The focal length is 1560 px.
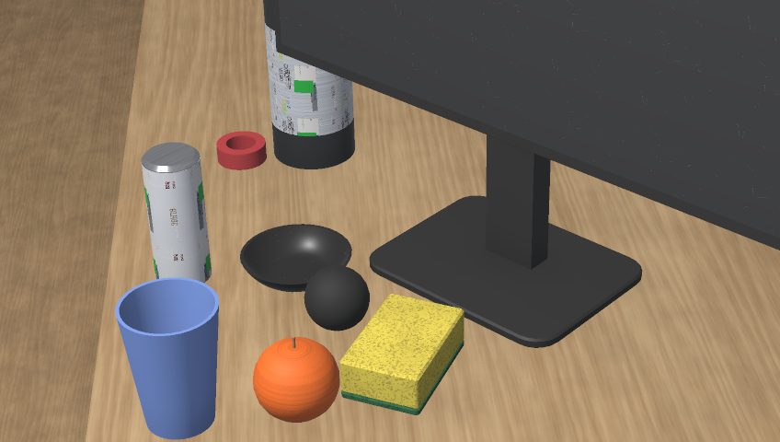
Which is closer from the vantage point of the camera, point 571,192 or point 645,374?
point 645,374

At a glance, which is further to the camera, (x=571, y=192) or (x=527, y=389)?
(x=571, y=192)

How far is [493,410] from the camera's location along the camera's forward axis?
1294mm

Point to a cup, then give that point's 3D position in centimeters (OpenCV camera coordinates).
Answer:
[174, 357], at (-16.9, 10.7, 121.7)

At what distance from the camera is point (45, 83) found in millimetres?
3701

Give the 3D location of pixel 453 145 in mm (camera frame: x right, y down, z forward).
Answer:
(68, -81, 1686)

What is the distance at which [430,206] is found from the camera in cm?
157.7

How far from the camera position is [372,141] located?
1.699 metres

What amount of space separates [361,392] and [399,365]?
0.141 feet

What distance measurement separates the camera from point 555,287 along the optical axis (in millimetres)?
1429

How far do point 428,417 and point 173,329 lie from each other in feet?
0.733

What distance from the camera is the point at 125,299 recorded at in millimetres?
1250

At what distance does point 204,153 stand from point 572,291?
18.60 inches

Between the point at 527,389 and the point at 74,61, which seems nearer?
the point at 527,389

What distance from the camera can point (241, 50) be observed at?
6.258 feet

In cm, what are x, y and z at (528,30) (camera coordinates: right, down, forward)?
(11.8, -16.1, 132.2)

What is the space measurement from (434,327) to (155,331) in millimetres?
236

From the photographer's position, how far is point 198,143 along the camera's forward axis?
5.596 feet
